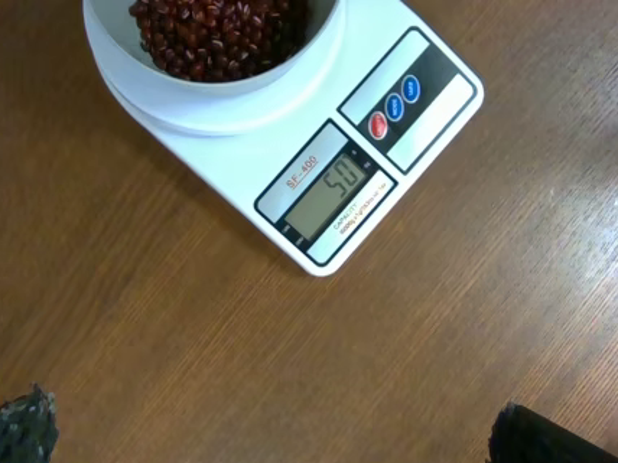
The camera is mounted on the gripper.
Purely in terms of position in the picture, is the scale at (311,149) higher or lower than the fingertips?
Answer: Higher.
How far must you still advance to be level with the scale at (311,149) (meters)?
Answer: Roughly 0.199 metres.
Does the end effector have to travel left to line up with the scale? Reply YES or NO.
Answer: NO.
